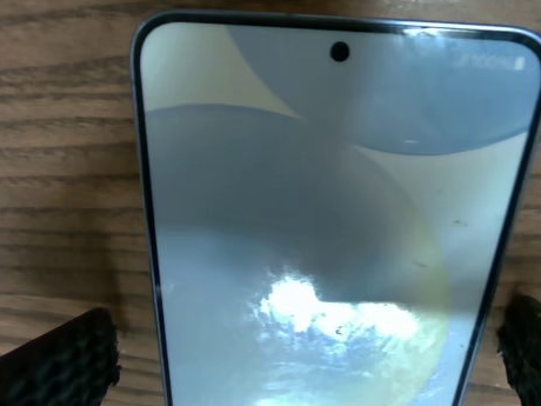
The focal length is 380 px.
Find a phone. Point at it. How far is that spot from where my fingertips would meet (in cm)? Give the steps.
Where the fingertips would meet: pixel (295, 330), depth ≈ 9.5 cm
Phone: pixel (339, 130), depth ≈ 7.6 cm
Forward = object depth - fingertip depth = 7.6 - 9.5 = -1.9 cm
Right of the fingertips ≈ 0.9 cm
Down from the fingertips ≈ -4.7 cm
Straight-line distance = √(forward² + right² + down²) = √((-1.9)² + 0.9² + (-4.7)²) = 5.1 cm
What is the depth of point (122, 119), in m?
0.082
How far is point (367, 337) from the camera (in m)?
0.094
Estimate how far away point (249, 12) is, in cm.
7.3
